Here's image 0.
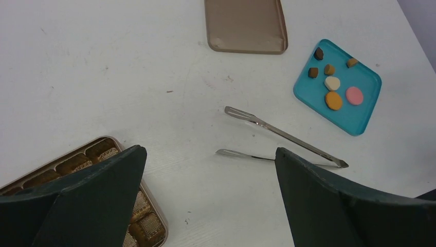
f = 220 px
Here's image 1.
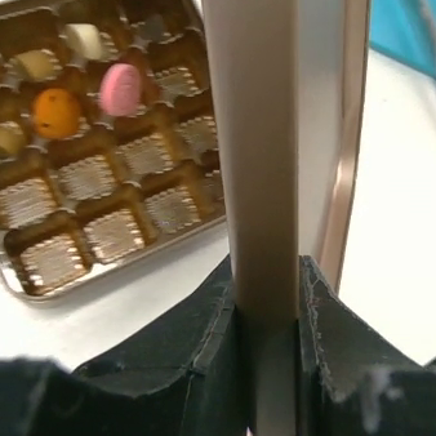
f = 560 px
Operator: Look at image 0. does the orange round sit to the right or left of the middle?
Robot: right
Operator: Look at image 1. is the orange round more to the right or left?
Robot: left
